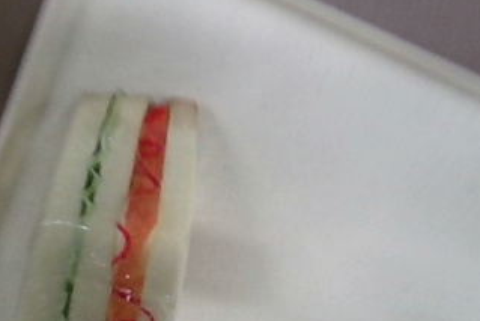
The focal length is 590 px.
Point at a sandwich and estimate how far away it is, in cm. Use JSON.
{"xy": [101, 287], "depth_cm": 18.8}
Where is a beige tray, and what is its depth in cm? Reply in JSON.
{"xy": [417, 226], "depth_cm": 24.5}
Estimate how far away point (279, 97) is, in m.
0.232
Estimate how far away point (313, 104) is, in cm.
23.3
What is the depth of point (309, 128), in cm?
23.5
